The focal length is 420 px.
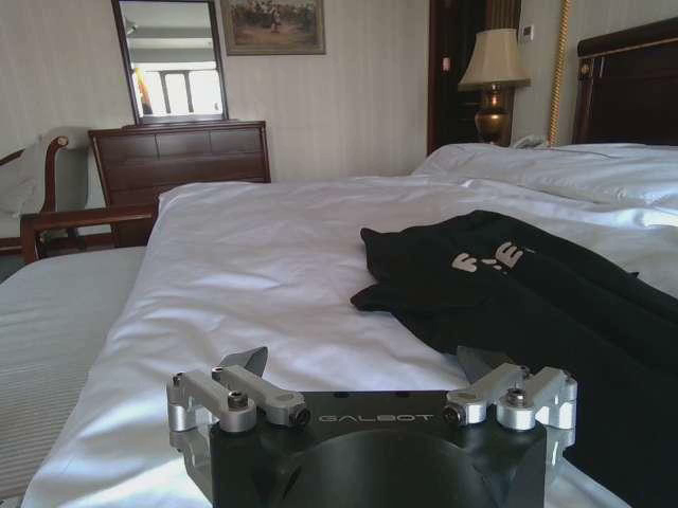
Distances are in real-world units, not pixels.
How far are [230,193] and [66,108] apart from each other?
2476 mm

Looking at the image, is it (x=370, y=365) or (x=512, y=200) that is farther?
(x=512, y=200)

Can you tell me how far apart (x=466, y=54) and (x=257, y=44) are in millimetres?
1780

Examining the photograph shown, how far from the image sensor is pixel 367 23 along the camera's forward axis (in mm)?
3502

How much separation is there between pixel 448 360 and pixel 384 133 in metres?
3.650

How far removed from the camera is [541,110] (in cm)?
255.7

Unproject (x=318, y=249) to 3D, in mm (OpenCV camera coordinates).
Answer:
(-40, -19, 745)

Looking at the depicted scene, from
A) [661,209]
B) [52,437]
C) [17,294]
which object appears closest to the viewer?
[52,437]

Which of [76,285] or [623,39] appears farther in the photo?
[623,39]

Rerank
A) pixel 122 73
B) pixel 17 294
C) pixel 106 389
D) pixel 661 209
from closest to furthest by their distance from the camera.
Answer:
1. pixel 106 389
2. pixel 661 209
3. pixel 17 294
4. pixel 122 73

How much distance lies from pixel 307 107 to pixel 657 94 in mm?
2470

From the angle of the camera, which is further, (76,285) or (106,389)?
(76,285)

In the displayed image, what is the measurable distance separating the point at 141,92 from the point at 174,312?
3179mm

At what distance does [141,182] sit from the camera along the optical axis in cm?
289.5

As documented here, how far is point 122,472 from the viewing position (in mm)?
293

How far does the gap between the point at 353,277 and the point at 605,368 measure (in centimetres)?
33.9

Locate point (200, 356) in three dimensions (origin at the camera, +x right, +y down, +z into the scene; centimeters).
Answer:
(-14.5, 9.9, 42.9)

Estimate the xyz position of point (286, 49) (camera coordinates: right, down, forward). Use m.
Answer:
(-0.442, -1.712, 3.366)

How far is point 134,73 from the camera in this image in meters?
3.067

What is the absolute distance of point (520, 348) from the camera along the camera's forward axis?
1.371 ft

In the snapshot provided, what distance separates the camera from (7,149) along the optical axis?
3.000 m

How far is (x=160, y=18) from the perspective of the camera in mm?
3015

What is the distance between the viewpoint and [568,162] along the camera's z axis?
1226 millimetres
